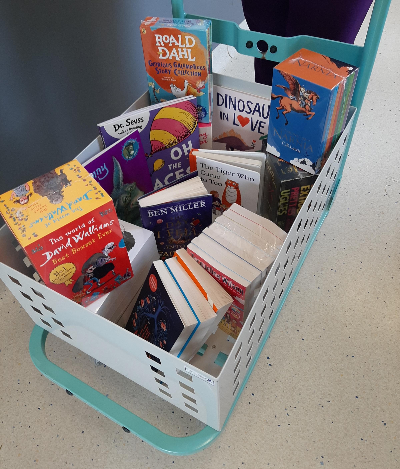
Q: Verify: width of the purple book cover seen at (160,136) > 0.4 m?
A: nope
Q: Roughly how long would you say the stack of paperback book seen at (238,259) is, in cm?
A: 22.1 cm
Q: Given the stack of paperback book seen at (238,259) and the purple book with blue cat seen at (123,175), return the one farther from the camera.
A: the purple book with blue cat
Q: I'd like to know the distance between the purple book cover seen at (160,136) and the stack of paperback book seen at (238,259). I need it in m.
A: 0.341 m
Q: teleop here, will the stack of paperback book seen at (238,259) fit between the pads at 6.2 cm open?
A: nope
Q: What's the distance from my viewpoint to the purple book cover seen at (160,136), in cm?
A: 112.0 cm
